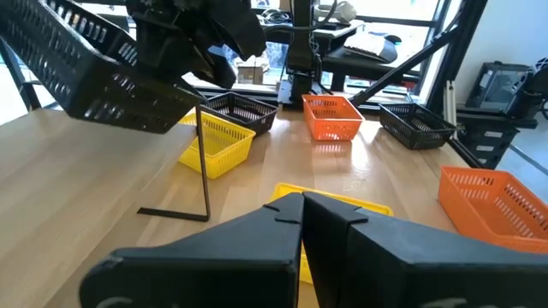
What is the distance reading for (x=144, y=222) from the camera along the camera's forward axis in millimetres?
392

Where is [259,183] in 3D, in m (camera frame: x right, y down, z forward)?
(-0.031, 0.048, 0.490)

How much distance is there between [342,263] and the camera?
0.222ft

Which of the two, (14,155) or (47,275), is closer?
(47,275)

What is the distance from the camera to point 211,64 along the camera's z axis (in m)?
0.307

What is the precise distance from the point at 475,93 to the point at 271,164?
3.995 m

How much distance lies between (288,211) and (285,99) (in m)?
0.752

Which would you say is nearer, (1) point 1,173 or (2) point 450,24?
(1) point 1,173

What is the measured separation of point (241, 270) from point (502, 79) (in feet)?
14.275

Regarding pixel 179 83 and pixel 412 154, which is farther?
pixel 412 154

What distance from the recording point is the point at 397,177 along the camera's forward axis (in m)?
0.536

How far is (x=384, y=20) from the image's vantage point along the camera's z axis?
3067 millimetres

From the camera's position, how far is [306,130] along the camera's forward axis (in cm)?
69.5

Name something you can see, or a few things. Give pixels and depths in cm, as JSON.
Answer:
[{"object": "shelf", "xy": [203, 158], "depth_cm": 34.7}]

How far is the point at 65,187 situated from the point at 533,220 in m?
0.579

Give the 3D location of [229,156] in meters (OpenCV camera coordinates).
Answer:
(-0.084, -0.001, 0.492)

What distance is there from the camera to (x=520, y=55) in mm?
3165

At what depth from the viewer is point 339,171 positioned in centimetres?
54.0
